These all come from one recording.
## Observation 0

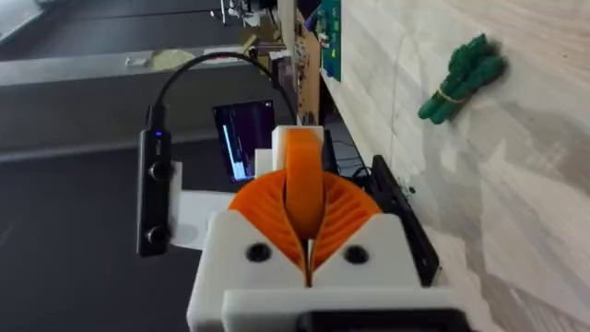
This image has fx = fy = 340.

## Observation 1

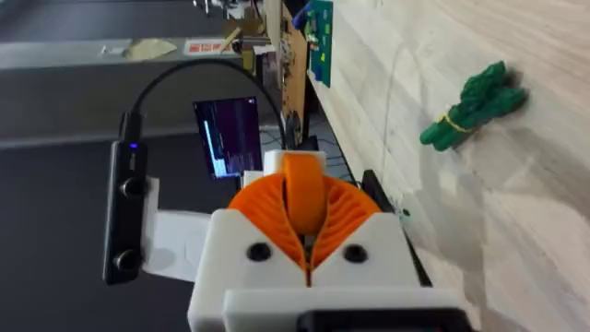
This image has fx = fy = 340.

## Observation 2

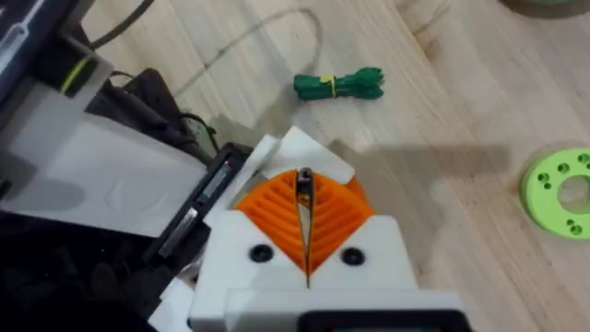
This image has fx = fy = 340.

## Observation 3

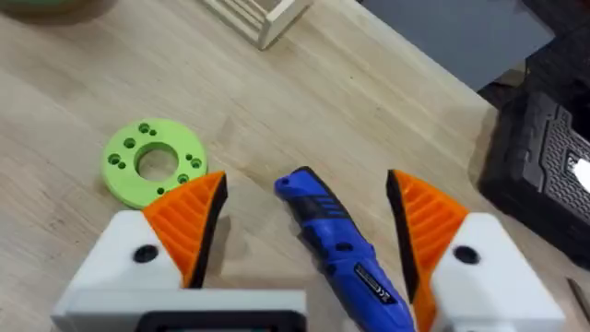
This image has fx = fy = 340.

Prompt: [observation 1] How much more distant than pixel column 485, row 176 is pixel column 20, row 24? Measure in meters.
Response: Around 3.59 metres

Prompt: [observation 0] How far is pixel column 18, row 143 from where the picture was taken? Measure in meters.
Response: Around 3.42 metres

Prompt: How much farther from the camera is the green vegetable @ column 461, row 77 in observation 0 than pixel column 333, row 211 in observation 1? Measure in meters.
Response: 0.10 metres

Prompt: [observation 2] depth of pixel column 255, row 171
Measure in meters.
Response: Around 0.22 metres

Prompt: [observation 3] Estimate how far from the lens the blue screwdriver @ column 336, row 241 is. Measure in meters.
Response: Around 0.32 metres

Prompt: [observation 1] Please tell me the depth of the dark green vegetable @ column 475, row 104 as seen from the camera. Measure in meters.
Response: Around 0.24 metres

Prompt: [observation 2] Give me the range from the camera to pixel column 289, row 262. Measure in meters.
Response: Around 0.13 metres

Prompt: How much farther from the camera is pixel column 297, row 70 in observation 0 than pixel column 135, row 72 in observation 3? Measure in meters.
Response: 1.91 metres

